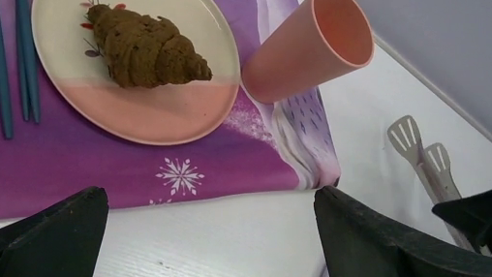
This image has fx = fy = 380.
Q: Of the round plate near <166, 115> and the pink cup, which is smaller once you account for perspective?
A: pink cup
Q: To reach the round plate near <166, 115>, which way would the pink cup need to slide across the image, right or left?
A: left
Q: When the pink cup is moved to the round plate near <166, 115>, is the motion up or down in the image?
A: down
